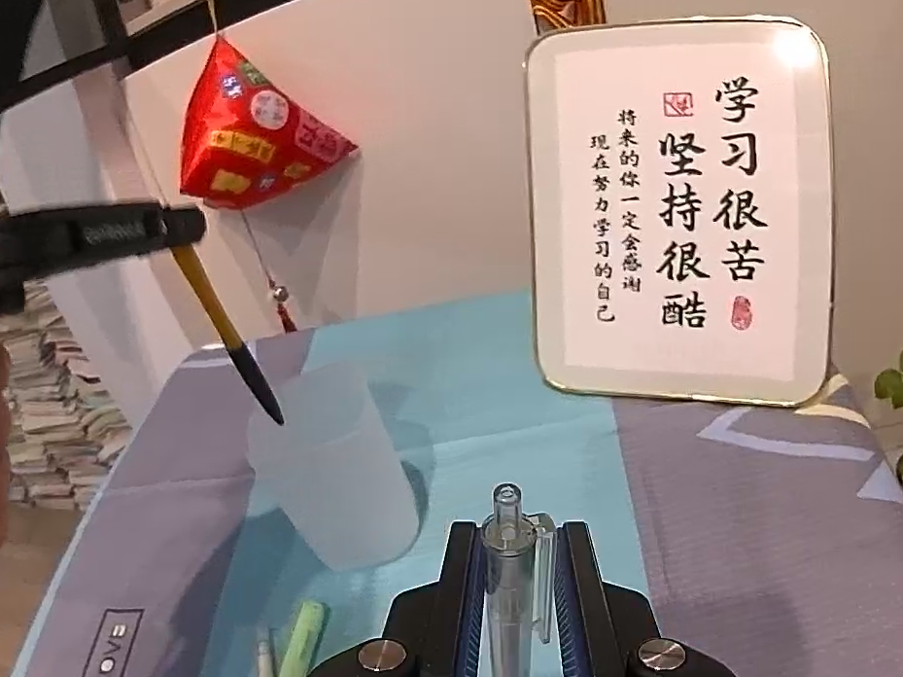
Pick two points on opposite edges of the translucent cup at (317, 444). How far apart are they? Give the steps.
True size ≈ 11.4 cm
Edge pixels: (290, 378), (369, 567)
Size in the image = sqrt((369 - 290)^2 + (567 - 378)^2) = 205 px
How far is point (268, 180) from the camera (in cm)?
56.9
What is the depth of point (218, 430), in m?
0.45
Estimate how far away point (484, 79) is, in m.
0.59
